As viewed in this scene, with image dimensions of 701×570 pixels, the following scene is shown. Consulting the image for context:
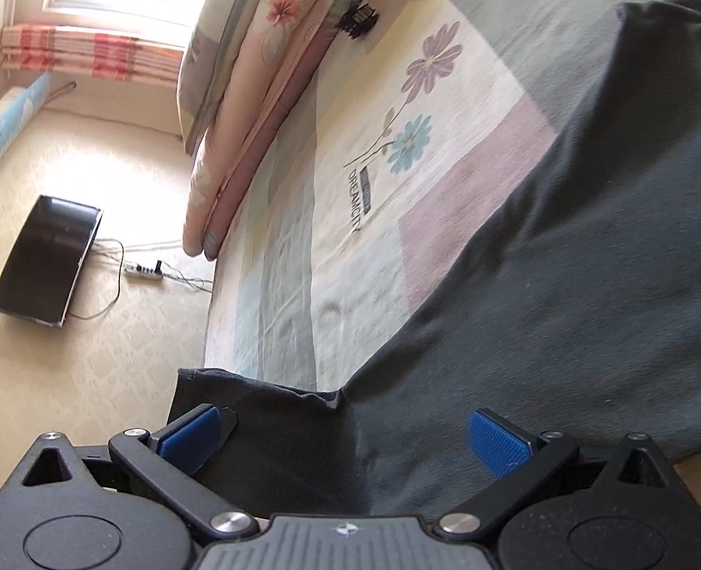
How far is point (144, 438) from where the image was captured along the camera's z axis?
8.7 centimetres

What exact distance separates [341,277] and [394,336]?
15.2 centimetres

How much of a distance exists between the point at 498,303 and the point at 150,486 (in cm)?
20.2

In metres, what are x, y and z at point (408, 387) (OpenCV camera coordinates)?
(0.043, 0.074, 0.275)

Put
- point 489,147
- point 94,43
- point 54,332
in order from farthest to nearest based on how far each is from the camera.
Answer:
point 94,43 → point 54,332 → point 489,147

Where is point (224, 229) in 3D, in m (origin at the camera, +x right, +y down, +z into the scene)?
(-0.454, -0.206, 1.356)

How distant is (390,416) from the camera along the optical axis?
0.944 ft

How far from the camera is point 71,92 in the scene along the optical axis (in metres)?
2.02

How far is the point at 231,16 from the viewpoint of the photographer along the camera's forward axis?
74.0 cm

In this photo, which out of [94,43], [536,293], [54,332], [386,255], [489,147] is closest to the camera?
[536,293]

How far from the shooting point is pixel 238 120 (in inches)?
37.10

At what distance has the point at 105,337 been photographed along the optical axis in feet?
5.20

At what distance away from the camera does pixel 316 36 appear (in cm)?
75.2

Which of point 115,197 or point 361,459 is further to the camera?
point 115,197

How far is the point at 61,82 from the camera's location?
77.20 inches

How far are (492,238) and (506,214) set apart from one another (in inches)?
0.69

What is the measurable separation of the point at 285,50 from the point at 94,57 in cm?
221.1

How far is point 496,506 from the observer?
5.8 cm

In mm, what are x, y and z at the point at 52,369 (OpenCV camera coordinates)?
(-1367, 351, 1364)

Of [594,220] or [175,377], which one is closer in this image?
[594,220]

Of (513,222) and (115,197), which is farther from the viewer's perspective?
(115,197)

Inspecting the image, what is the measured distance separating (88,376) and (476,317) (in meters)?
1.81

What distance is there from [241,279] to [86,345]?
46.25 inches
